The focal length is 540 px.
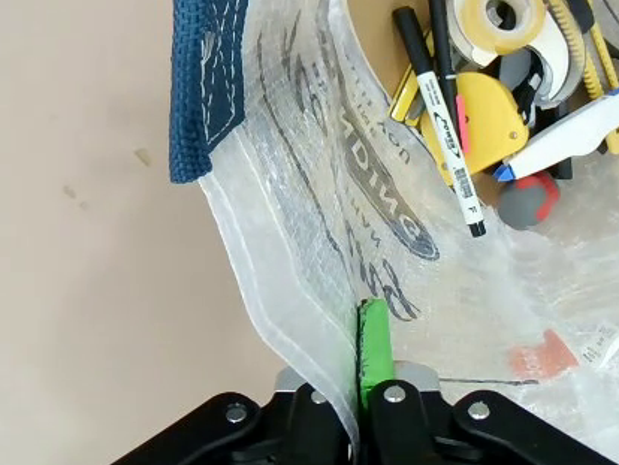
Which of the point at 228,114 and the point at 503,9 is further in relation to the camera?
the point at 503,9

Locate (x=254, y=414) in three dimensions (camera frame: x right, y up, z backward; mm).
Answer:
(-11, -36, -102)

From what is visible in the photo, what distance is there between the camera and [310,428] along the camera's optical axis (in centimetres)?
9.7

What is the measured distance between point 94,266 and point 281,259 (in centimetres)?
28.5

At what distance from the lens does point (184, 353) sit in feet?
1.201

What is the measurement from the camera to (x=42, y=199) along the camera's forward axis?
337 millimetres

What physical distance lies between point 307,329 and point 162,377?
11.68 inches

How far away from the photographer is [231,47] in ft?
0.302

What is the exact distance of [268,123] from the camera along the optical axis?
110mm

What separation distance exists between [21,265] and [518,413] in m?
0.348

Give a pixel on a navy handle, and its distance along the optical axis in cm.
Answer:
(208,51), 8.5 cm

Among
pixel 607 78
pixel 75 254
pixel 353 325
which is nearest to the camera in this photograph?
pixel 353 325

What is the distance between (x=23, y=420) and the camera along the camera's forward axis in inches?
14.38

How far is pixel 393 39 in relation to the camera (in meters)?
0.153

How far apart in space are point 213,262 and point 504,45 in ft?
0.830

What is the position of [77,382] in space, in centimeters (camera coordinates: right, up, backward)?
(-17.3, -10.8, -36.3)

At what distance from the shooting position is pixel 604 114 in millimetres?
157

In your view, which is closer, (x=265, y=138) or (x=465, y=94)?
(x=265, y=138)
